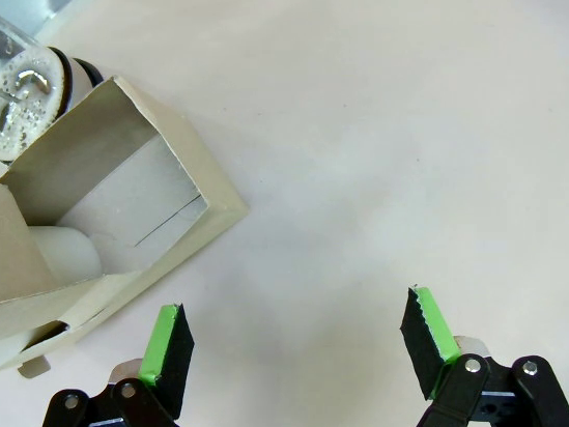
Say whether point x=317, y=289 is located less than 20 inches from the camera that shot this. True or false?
True.
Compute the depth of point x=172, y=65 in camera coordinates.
10.1 inches.
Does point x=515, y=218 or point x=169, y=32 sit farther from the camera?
Point x=169, y=32.
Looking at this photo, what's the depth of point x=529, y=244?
8.7 inches.
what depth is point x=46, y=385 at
10.1 inches.
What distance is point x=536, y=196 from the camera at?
8.8 inches.
